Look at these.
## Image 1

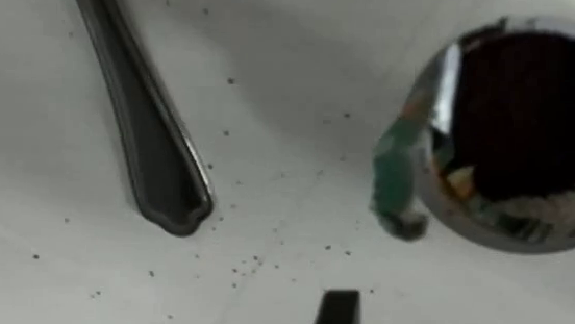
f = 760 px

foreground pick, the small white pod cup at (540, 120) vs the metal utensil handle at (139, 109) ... the small white pod cup
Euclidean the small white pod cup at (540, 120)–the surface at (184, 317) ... 13.6 cm
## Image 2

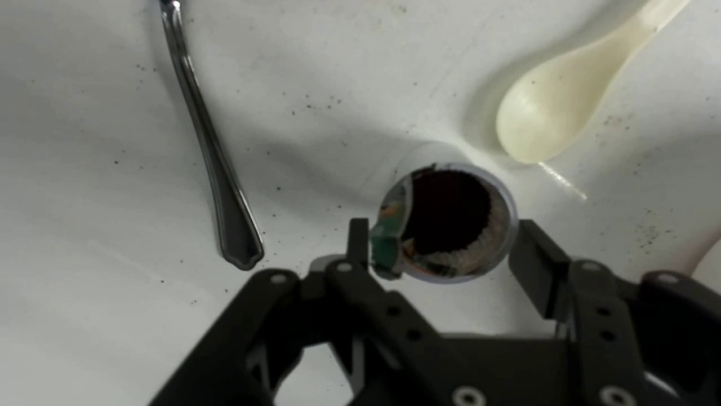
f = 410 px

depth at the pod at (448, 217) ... 16.1 cm
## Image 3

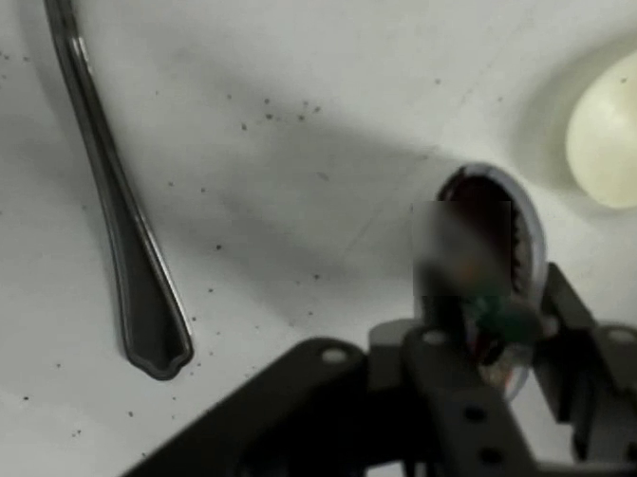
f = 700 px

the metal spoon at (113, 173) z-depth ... 19.9 cm
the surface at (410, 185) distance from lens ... 19.3 cm
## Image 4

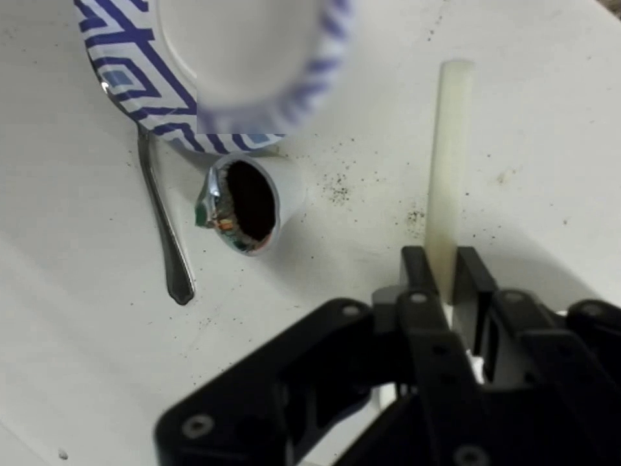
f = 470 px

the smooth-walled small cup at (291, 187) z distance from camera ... 26.3 cm
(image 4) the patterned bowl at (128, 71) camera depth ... 26.8 cm
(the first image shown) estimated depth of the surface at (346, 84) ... 19.3 cm
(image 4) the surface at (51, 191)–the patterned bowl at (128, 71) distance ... 14.6 cm
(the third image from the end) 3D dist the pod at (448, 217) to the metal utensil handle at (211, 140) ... 10.9 cm
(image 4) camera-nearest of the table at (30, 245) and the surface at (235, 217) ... the surface at (235, 217)
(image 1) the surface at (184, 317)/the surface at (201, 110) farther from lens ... the surface at (184, 317)
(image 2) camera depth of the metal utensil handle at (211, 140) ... 18.4 cm
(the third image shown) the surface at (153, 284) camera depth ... 21.2 cm
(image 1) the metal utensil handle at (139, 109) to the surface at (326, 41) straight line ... 5.3 cm
